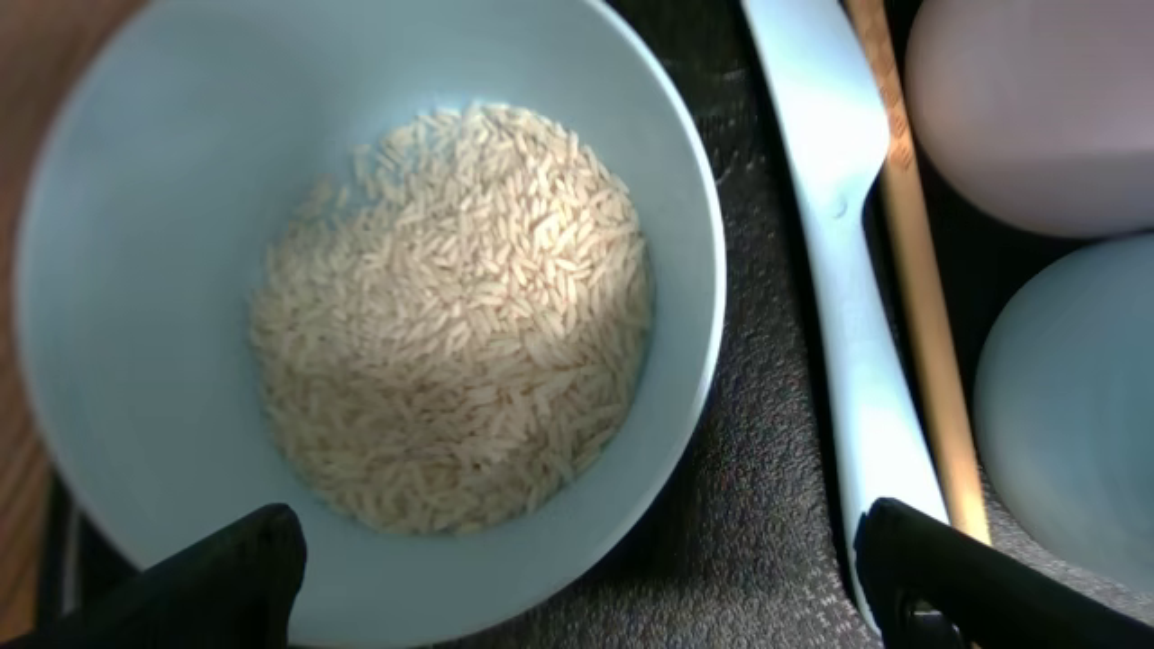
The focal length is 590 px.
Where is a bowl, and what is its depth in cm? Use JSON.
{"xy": [229, 96], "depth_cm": 11.8}
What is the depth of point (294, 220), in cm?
14.1
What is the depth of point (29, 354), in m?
0.100
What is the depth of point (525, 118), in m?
0.132
